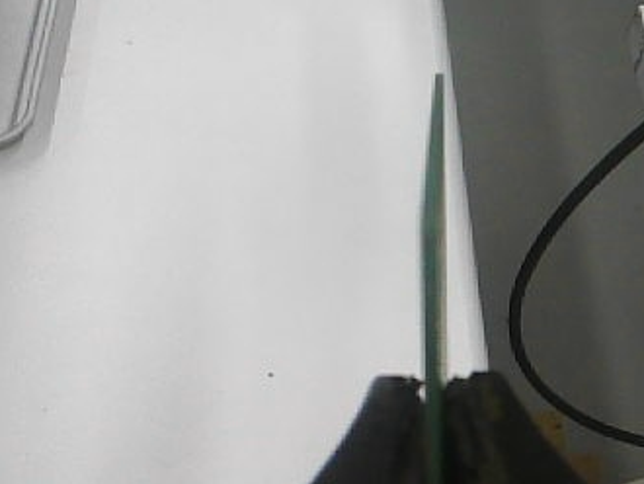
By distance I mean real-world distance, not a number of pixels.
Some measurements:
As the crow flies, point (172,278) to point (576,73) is 1.33 metres.
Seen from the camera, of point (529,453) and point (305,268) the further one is point (305,268).
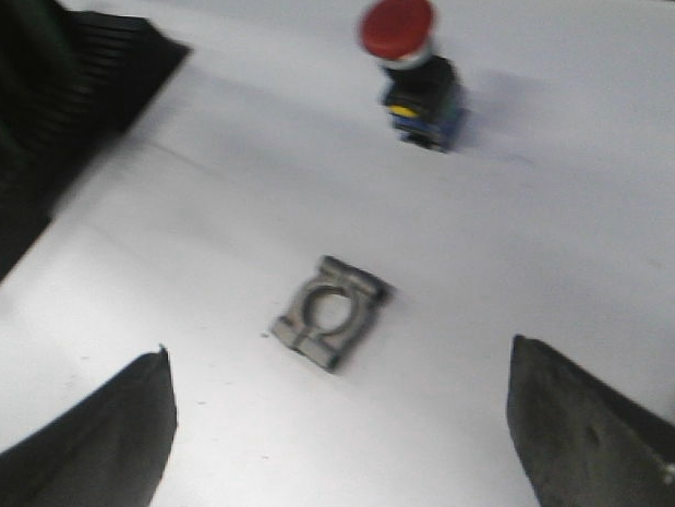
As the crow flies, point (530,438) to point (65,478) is 0.08 metres.
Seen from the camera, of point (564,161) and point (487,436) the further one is point (564,161).
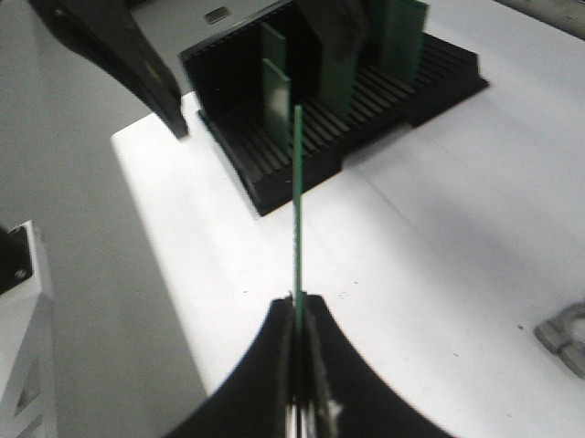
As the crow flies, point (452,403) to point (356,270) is 0.12 metres.
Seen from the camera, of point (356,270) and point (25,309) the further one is point (25,309).
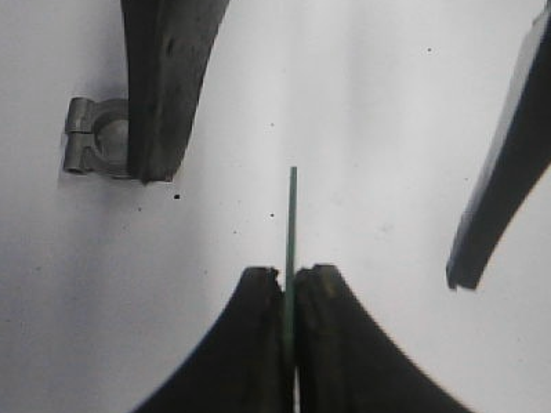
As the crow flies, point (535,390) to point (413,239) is 0.09 metres.
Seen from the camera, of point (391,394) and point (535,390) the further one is point (535,390).
